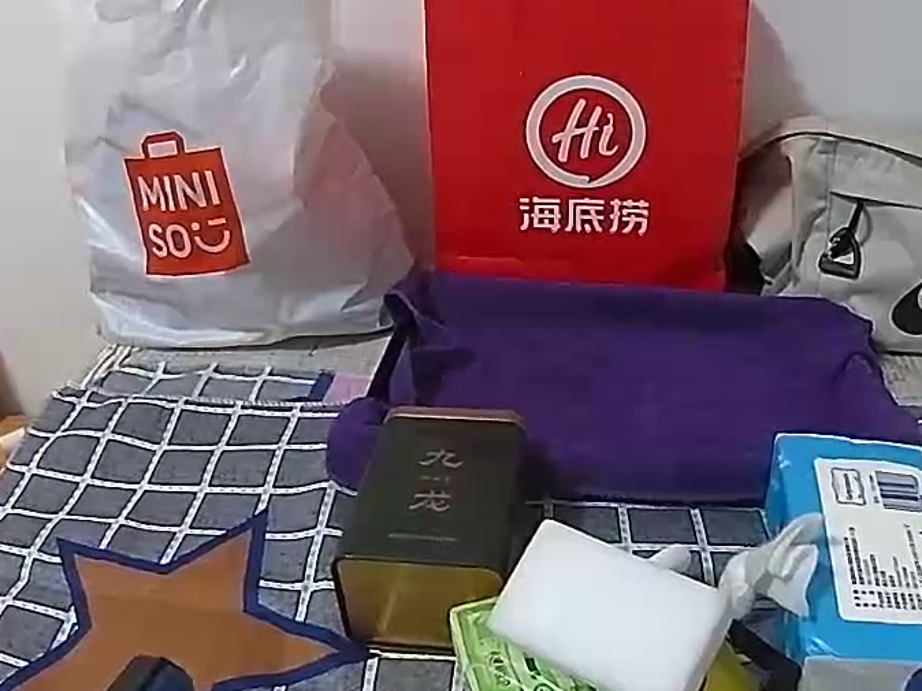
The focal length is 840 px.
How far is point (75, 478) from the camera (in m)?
0.479
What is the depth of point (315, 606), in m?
0.411
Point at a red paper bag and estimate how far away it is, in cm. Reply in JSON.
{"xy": [583, 89], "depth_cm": 55.6}
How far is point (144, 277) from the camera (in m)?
0.559
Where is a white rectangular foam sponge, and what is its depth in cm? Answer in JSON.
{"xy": [614, 620], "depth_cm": 29.8}
